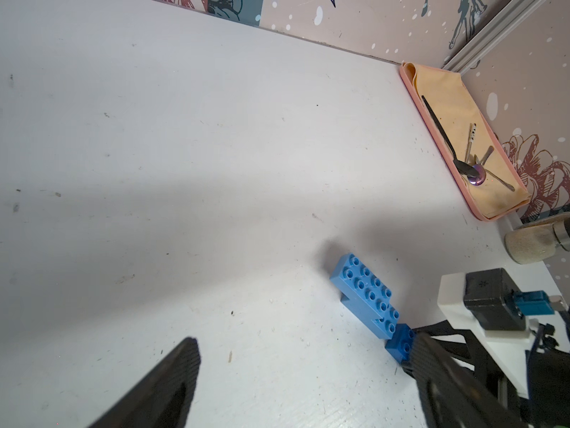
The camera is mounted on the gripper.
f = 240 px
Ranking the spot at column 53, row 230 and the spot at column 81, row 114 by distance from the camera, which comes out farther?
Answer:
spot at column 81, row 114
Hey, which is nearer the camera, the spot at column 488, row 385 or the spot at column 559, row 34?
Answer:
spot at column 488, row 385
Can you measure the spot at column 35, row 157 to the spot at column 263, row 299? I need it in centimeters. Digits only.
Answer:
22.7
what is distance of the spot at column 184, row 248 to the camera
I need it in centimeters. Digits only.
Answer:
23.4
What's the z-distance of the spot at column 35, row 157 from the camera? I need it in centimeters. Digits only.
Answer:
21.8
